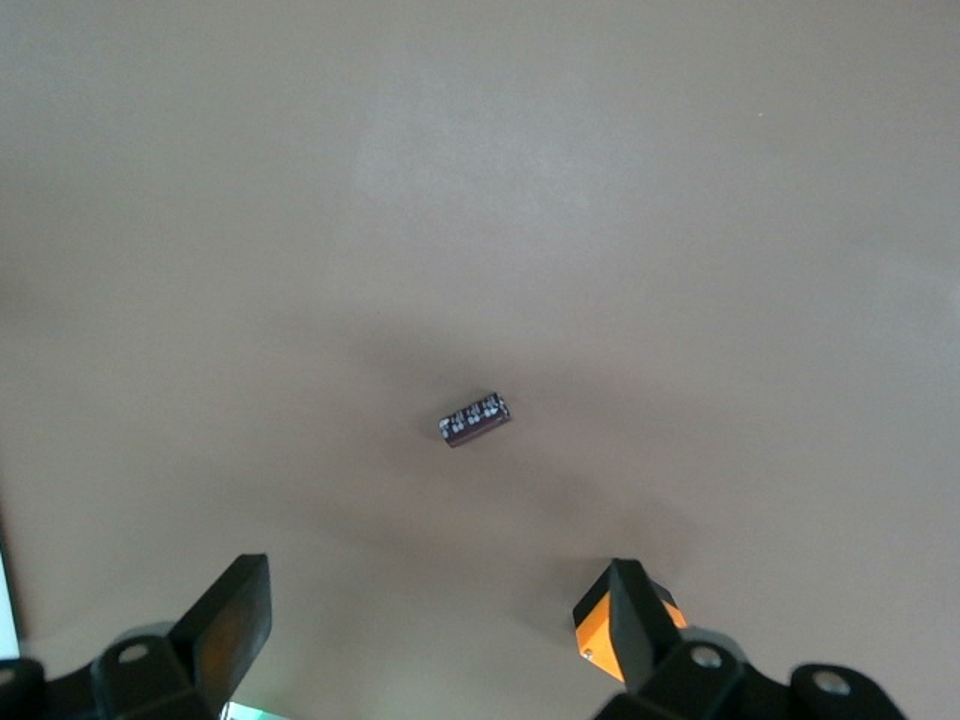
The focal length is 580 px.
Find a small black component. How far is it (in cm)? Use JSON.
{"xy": [488, 413], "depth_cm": 53.0}
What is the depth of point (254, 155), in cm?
51.7
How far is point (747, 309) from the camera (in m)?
0.528
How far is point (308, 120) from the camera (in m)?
0.510
